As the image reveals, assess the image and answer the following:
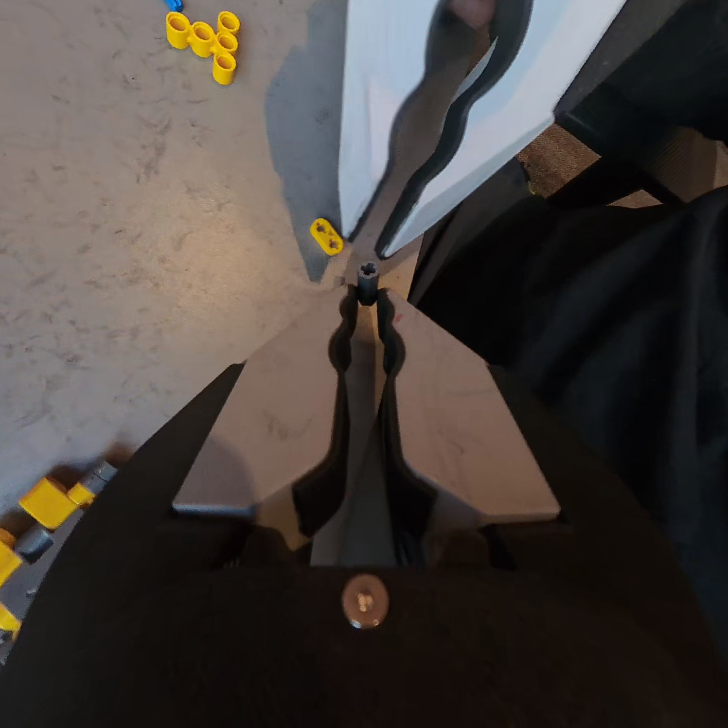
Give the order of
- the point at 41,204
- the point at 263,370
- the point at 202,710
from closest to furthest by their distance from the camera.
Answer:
the point at 202,710 → the point at 263,370 → the point at 41,204

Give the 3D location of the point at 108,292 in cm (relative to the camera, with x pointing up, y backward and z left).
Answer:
(2.4, -12.6, 8.3)

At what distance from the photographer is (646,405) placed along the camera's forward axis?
0.165 metres

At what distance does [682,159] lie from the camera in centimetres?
32.8

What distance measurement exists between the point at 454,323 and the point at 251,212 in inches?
5.54

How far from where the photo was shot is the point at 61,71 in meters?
0.119

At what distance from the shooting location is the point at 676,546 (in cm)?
15.5

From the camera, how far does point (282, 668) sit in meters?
0.048

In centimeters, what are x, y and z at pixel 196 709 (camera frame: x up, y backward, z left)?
(-3.6, -4.5, 1.8)

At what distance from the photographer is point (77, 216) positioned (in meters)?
0.122

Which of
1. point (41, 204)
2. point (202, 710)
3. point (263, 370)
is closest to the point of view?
point (202, 710)

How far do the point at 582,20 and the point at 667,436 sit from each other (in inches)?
5.81

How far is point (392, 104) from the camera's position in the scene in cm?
10.0

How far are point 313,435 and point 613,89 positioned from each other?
1.194 ft

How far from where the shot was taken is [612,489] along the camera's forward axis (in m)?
0.070

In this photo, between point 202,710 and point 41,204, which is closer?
point 202,710

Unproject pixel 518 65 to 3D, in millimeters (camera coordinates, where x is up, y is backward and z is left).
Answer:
(80, -97, -41)

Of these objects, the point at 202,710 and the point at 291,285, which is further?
the point at 291,285

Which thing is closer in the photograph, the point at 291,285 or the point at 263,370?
the point at 263,370

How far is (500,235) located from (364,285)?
0.633 feet

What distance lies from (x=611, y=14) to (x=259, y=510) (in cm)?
14.2

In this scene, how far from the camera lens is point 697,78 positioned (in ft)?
0.764

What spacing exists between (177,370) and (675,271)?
0.708 feet
